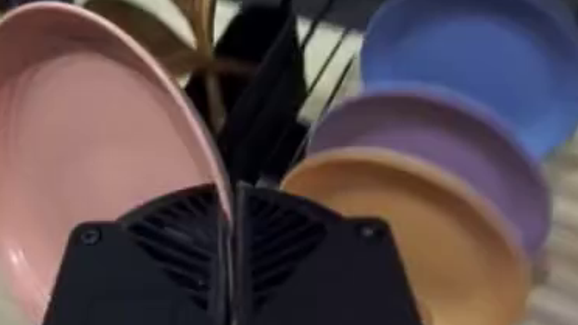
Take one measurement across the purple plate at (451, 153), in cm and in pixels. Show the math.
Actual size: about 15.0 cm
Edge pixels: (340, 104), (551, 204)
Size in the image = sqrt((551 - 340)^2 + (204 - 104)^2) = 233 px
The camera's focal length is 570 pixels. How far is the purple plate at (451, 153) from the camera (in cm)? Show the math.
Distance from the camera = focal length * actual size / size in the image = 570 * 15.0 / 233 = 36.7 cm
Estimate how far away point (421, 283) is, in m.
0.412
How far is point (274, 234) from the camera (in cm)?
15.8
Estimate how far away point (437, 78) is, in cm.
48.3
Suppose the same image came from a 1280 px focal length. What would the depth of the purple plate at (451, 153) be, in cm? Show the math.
Distance from the camera = focal length * actual size / size in the image = 1280 * 15.0 / 233 = 82.4 cm
